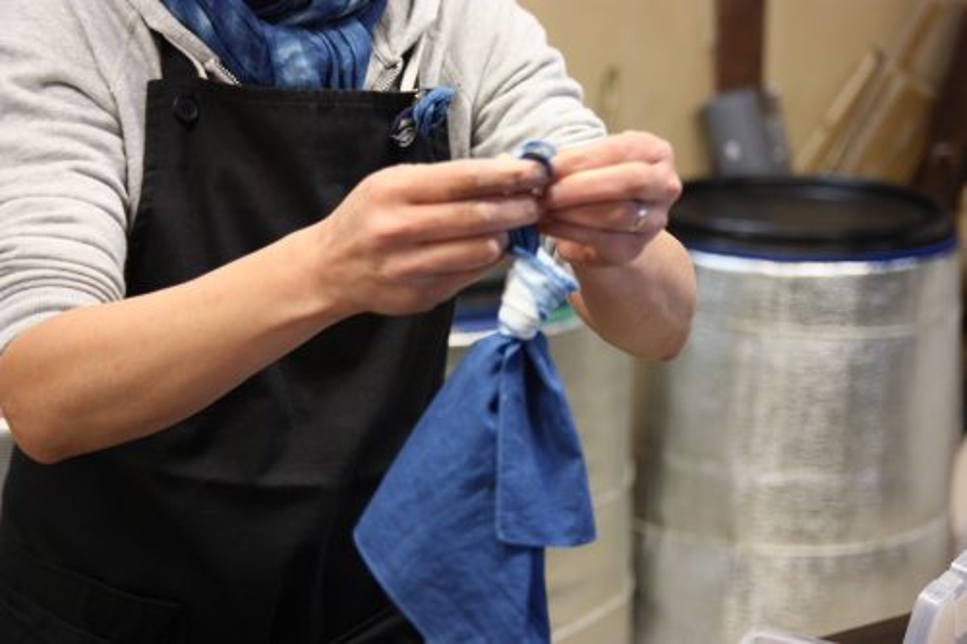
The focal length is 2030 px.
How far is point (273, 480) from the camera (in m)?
1.866
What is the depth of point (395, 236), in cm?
149.9
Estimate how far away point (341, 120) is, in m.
1.841
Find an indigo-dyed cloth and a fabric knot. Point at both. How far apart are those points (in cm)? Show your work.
Indigo-dyed cloth: at (486, 484), depth ≈ 150.8 cm
Fabric knot: at (532, 294), depth ≈ 151.8 cm
Offset in the image plane ≈ 14.5 cm
Depth offset = 151.8 - 150.8 = 1.0 cm
Straight-line distance = √(offset in the image plane² + depth offset²) = √(14.5² + 1.0²) = 14.5 cm
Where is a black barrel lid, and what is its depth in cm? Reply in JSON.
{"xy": [809, 219], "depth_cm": 317.0}
